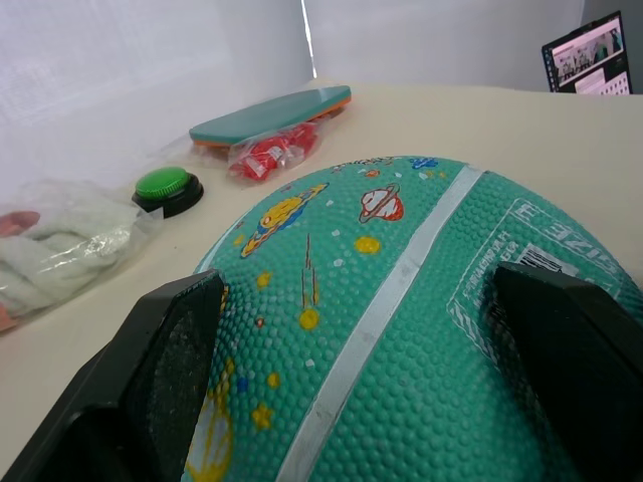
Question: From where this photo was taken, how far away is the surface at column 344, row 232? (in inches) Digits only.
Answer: 3.9

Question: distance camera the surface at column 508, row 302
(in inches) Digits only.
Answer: 3.5

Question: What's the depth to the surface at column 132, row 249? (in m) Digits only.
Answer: 0.372

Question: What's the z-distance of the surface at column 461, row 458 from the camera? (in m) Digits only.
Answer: 0.067

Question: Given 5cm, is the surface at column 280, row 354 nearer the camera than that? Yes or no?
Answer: No

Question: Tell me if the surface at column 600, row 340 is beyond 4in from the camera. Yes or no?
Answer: No

